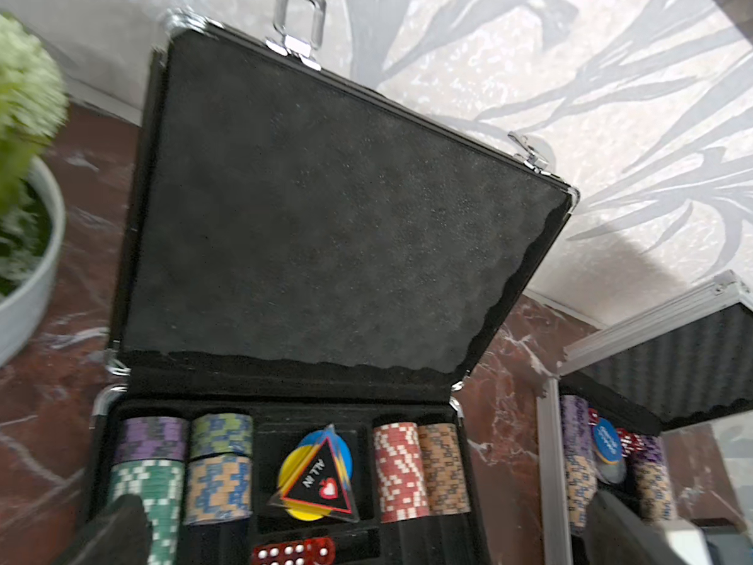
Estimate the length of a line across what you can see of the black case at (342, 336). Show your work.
True size ≈ 29.5 cm
Edges: (114, 300), (478, 358)
Apparent size = √((478 − 114)² + (358 − 300)²) = 369 px
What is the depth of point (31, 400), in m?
0.274
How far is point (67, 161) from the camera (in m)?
0.355
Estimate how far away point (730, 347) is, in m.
0.436
